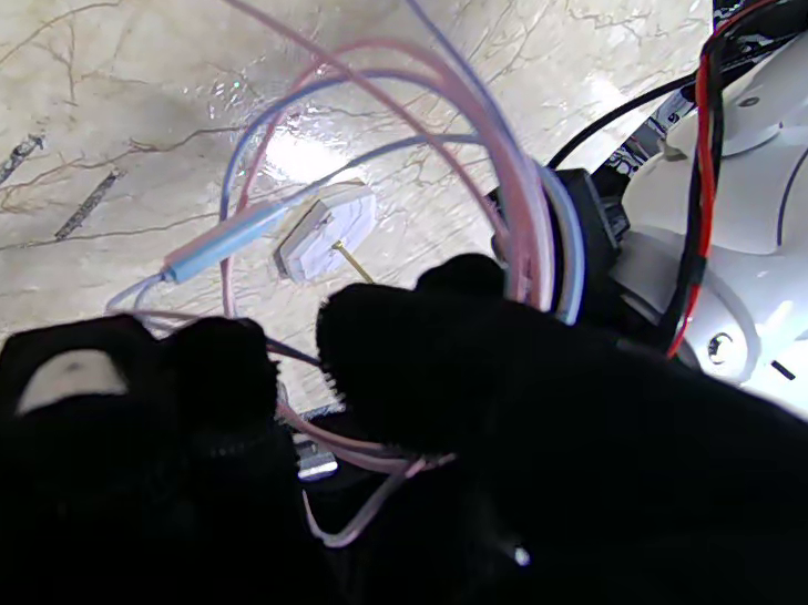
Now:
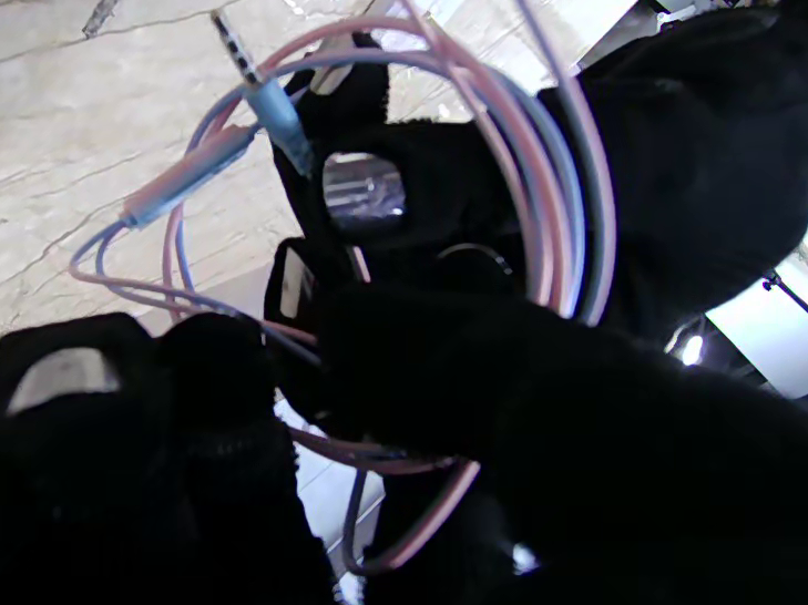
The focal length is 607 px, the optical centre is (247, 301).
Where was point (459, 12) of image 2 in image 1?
[366, 242]
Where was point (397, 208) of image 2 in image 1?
hidden
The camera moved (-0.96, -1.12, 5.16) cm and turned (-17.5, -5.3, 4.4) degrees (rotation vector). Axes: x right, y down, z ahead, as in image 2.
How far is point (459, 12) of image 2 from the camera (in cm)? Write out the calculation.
In image 1: (366, 242)
Lens distortion: small
With the camera's turn undone = (366, 242) rotated by (17.5, 5.3, -4.4) degrees = (426, 26)
Parallax in x = 426 - 459 = -33 px
Pixels from centre = 426 - 247 = 179 px
Depth = (focal length * move right - pixels from centre * move ahead) / parallax = (607 * (-0.96) - 179 * 5.16) / (-33) = (-582.72 - 923.64) / (-33) = -1506.36 / (-33) = 45.6 cm
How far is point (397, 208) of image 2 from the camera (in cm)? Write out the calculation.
In image 1: hidden, so can't triangulate
Depth ≈ 12.3 cm
